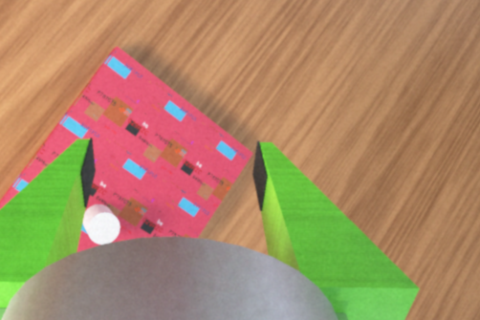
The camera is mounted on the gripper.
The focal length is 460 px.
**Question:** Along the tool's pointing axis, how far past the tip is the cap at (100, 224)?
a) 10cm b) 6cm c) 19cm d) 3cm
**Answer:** a

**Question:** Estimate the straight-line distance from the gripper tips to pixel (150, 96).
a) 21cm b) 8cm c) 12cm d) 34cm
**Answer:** a

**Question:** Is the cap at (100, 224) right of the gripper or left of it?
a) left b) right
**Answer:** a

